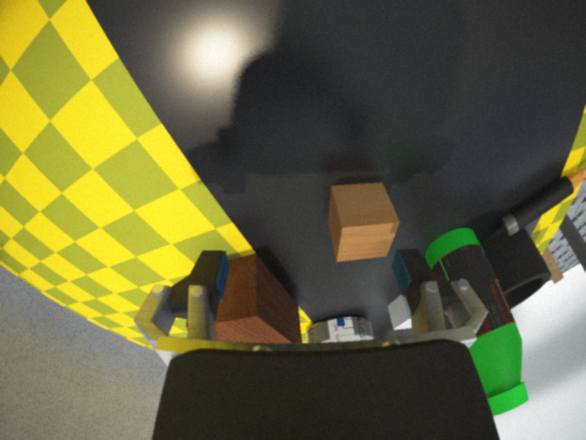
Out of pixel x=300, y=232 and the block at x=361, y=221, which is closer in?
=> The nearer one is the block at x=361, y=221.
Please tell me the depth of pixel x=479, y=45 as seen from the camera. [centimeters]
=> Maybe 8.3 centimeters.
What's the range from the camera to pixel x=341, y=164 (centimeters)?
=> Maybe 13.0 centimeters.
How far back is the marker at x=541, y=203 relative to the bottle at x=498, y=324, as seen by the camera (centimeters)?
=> 2.1 centimeters.
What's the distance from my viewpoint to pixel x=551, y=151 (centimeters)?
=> The camera is 12.8 centimeters from pixel x=551, y=151.
